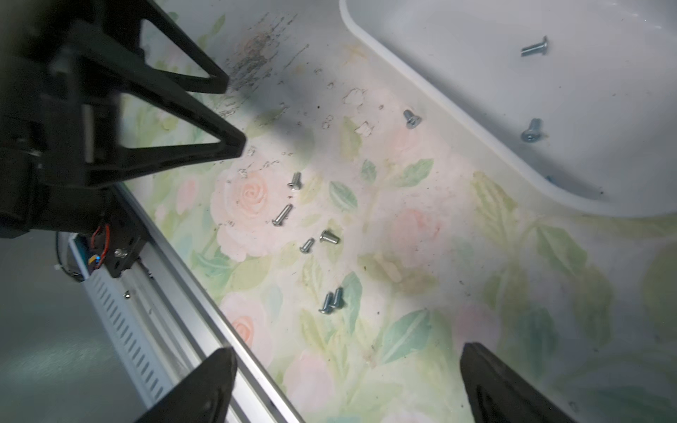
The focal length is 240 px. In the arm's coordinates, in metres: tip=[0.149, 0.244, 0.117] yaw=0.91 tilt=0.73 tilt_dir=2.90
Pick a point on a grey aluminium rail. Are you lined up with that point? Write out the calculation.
Grey aluminium rail: pixel (201, 294)
Going straight down, the gripper lands at: (386, 309)
Gap right in the picture ~ -0.207 m
Gap up in the picture ~ 0.001 m
Picture right, in the arm's axes = (cos(yaw), sin(yaw)) = (cos(0.91), sin(0.91)) = (0.614, 0.790)
Picture up, in the arm's axes = (-sin(yaw), cos(yaw)) = (-0.790, 0.614)
Move = gap right * picture right + gap up * picture up = -0.207 * (0.614, 0.790) + 0.001 * (-0.790, 0.614) = (-0.128, -0.163) m
Target = tip + move = (0.149, 0.244) + (-0.128, -0.163) = (0.021, 0.081) m
Distance to move = sqrt((-0.128)**2 + (-0.163)**2) = 0.207 m
Lined up (within 0.02 m)? 0.207 >= 0.02, so no
